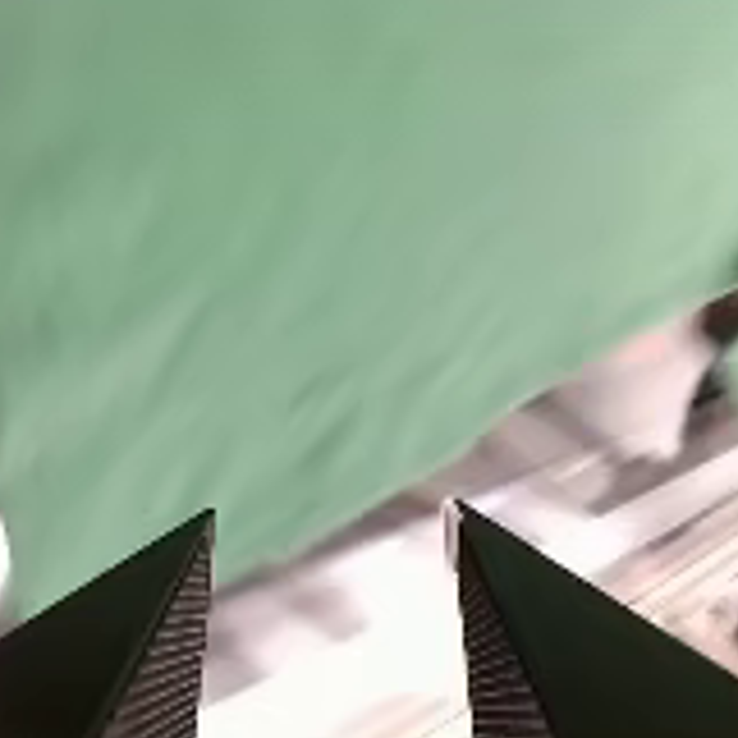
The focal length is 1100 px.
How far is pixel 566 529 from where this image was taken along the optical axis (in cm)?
51.5

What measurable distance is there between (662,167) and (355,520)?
0.178m

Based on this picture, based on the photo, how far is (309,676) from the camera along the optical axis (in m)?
0.399

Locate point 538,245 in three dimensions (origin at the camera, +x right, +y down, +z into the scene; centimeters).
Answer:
(5.9, -4.3, 38.5)

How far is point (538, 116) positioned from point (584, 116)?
0.083 feet

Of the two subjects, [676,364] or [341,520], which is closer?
[341,520]

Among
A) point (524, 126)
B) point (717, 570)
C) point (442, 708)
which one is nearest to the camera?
point (524, 126)

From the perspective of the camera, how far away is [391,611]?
425 millimetres

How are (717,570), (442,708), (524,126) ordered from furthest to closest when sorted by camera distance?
1. (717,570)
2. (442,708)
3. (524,126)

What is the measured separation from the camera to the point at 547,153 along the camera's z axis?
0.362 metres

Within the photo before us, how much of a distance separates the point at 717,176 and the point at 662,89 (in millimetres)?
80

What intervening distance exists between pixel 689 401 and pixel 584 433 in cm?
10.1

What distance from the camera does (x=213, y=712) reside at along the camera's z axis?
1.198ft

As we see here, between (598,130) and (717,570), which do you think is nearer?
(598,130)

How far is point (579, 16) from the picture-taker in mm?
339

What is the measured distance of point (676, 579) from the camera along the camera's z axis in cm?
66.6

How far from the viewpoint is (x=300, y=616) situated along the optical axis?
38.0 centimetres

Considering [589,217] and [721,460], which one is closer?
[589,217]

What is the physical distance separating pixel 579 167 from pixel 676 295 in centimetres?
12.8

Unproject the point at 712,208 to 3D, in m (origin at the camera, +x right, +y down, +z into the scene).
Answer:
(0.145, -0.068, 0.471)

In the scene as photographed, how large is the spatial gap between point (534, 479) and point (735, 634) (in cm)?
36.6

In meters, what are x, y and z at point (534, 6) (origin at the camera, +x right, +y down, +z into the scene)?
(0.048, -0.105, 0.322)

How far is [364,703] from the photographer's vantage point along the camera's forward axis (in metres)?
0.440
